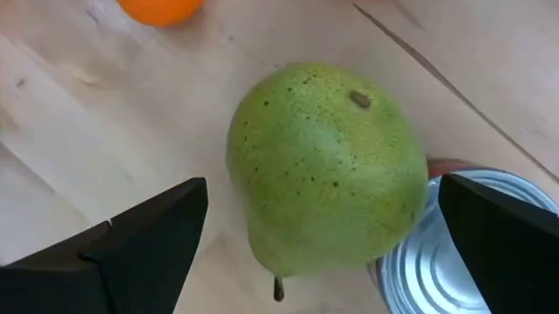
How wide must the gripper open to fit around the green pear seen at x=322, y=171?
[A] 23.7 cm [B] 6.5 cm [C] 12.4 cm
[B] 6.5 cm
